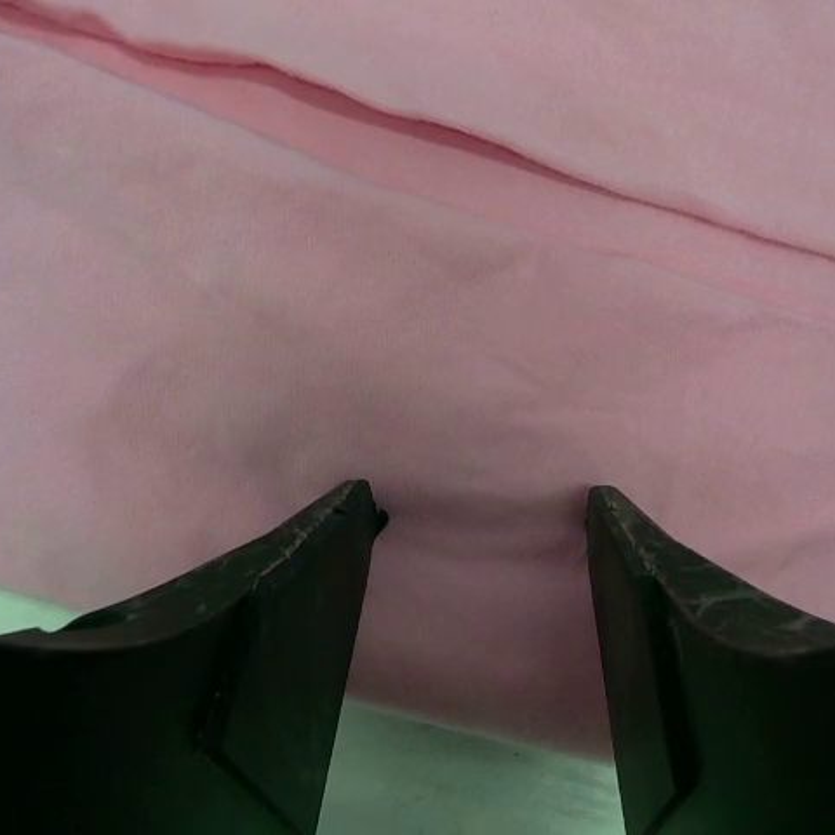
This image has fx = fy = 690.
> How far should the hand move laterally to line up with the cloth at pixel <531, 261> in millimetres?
12 to the right
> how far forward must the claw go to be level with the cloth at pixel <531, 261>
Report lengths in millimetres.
43
